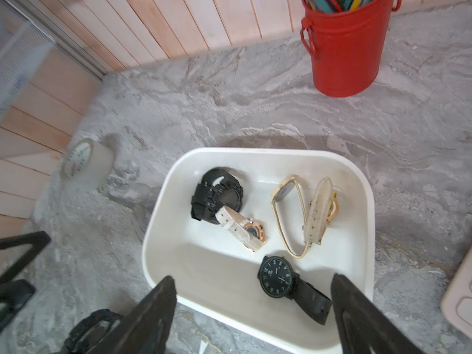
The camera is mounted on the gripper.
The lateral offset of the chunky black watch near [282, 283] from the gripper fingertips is 2.8 cm to the right.
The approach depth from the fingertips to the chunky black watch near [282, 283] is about 8.5 cm.
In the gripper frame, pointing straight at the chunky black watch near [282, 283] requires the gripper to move down.
